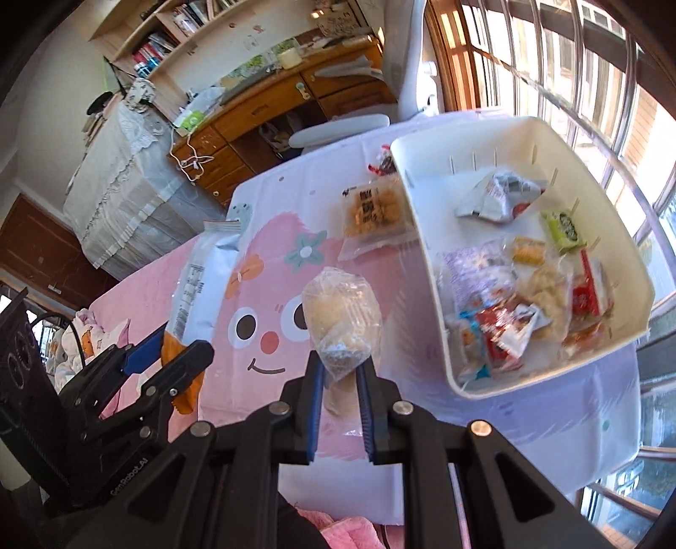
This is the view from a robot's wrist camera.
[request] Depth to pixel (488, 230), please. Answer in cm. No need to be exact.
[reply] approximately 29 centimetres
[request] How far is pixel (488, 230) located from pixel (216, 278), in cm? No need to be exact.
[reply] approximately 31 centimetres
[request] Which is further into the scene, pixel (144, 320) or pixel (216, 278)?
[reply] pixel (144, 320)
